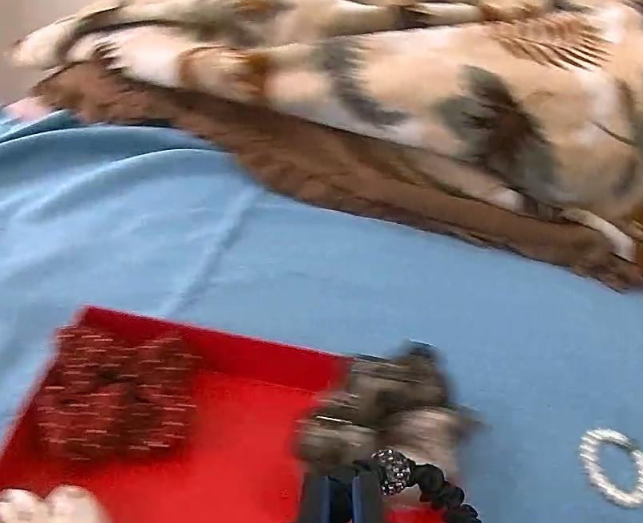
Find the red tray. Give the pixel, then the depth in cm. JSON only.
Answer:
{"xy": [226, 375], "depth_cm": 30.5}

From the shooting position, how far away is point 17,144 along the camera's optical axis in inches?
18.80

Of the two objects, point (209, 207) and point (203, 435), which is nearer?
point (203, 435)

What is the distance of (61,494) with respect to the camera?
7.40 inches

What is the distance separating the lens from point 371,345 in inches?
14.30

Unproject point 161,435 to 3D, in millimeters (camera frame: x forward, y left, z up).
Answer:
(238, 85, -88)

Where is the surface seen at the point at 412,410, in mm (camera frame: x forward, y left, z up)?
(237, -46, -74)

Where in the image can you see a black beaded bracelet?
(450,504)

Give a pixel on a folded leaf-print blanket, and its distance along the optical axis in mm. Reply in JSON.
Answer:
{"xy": [426, 62], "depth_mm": 485}

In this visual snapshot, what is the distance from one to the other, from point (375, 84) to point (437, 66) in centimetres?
6.9

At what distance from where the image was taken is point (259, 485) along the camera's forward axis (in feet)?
0.800

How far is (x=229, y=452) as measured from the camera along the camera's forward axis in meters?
0.258

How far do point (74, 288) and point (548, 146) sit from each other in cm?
46.4

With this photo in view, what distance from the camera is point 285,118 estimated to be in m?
0.540

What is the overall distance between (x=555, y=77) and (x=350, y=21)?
229 millimetres

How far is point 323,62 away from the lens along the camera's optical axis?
49.5 cm

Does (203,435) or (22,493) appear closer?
(22,493)

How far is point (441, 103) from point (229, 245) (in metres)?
0.249

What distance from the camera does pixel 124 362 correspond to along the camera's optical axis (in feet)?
0.850

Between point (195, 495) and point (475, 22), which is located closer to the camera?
point (195, 495)
